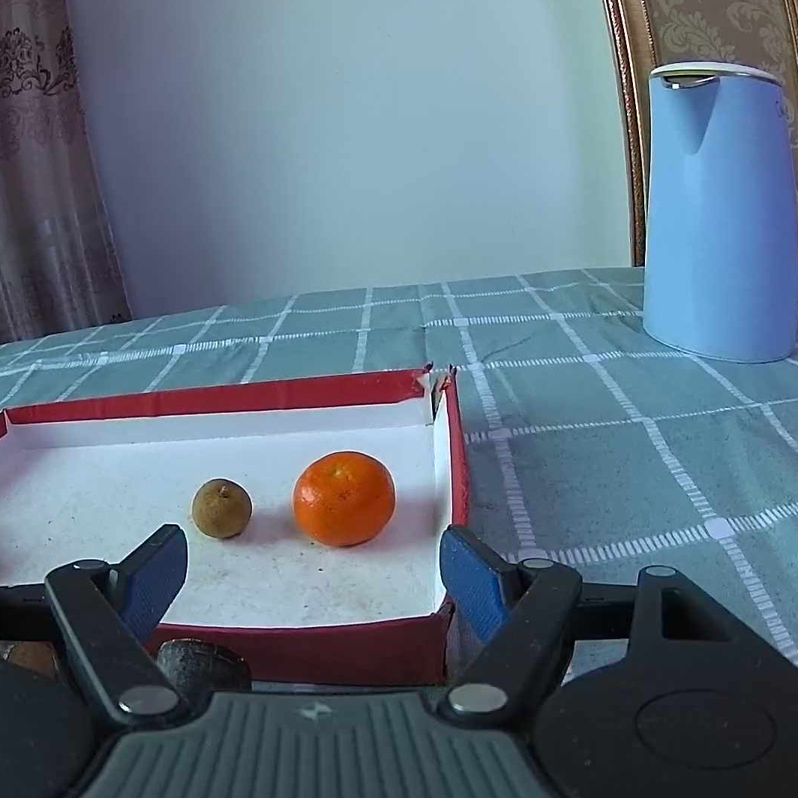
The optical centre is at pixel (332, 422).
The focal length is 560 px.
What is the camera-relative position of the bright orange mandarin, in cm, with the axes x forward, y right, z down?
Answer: (22.9, 1.1, 4.1)
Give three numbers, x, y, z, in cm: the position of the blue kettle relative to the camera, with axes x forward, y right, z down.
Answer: (31.9, 30.1, -13.1)
